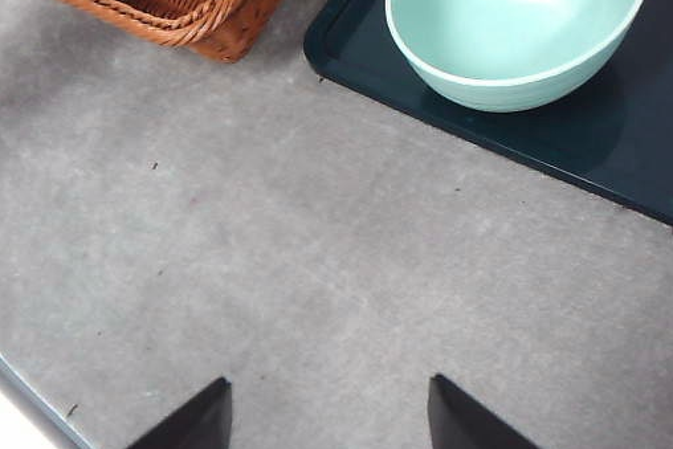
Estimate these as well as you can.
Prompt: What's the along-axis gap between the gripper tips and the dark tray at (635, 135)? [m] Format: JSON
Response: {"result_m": 0.19}

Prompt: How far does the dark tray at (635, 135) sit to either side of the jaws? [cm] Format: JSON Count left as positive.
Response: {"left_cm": -15}

